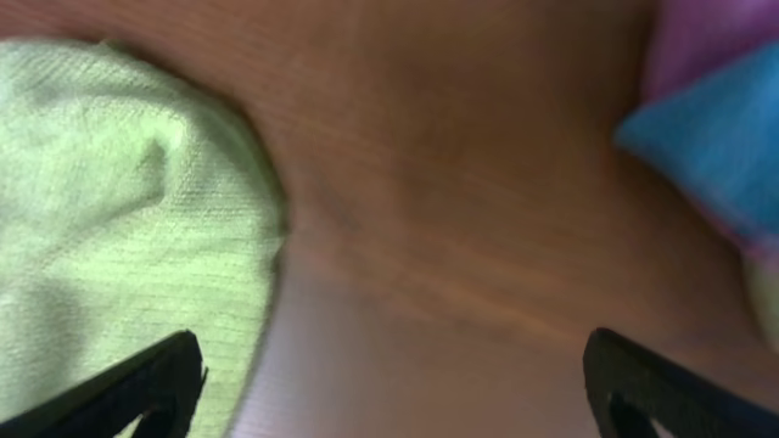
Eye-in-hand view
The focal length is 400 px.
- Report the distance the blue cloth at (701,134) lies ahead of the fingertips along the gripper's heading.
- roughly 13.3 cm
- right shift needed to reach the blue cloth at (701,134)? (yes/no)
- yes
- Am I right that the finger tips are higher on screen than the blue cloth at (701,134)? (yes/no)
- no
